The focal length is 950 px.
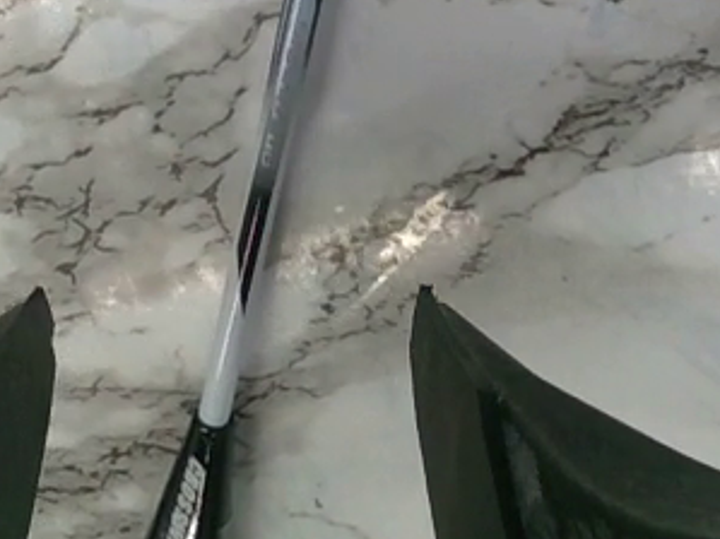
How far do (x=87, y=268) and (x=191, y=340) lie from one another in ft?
0.094

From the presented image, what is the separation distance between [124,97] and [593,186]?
0.096m

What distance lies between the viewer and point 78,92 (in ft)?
0.633

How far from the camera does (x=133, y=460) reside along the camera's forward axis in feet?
0.765

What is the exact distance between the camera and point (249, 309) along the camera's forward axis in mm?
207

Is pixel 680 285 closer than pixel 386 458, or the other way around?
pixel 680 285

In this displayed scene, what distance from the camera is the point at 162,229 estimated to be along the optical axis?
0.668 ft

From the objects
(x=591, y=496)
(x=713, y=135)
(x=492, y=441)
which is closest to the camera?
(x=591, y=496)

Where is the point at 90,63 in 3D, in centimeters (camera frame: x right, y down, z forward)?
(-5.6, -4.3, 19.0)

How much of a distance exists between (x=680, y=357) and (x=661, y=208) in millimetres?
32

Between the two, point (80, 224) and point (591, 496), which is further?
point (80, 224)

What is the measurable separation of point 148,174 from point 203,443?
60 mm

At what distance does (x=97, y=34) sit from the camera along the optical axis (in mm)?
187

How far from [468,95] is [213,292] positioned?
71 millimetres

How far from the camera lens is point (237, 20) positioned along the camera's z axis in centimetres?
18.1

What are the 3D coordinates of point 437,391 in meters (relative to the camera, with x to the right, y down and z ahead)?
(0.010, 0.016, 0.132)

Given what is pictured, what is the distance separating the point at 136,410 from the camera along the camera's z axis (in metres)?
0.226

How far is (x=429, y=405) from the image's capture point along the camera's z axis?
137 millimetres

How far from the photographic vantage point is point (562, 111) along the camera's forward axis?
0.584ft

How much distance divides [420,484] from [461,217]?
2.61 inches

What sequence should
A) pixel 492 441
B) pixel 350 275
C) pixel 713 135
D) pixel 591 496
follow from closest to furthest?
1. pixel 591 496
2. pixel 492 441
3. pixel 713 135
4. pixel 350 275

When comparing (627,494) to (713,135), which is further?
(713,135)

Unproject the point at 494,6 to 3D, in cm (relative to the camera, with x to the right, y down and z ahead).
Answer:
(2.4, -4.8, 17.2)
